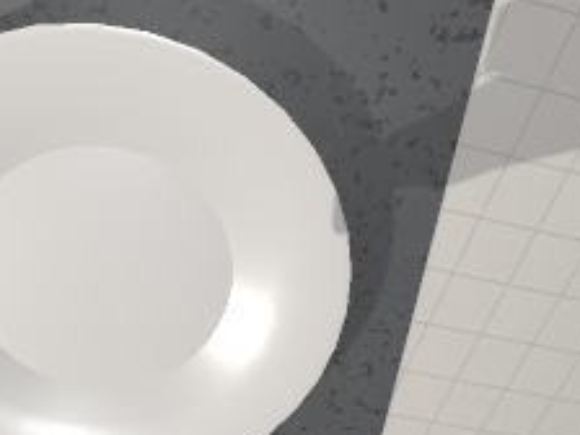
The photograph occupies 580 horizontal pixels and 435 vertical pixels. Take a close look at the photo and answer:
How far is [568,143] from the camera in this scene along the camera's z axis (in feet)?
0.71

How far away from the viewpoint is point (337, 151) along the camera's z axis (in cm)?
19.9

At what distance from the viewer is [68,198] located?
0.18 metres

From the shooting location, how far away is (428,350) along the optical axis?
236 mm

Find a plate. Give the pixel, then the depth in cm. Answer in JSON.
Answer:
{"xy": [86, 257], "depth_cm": 18.9}
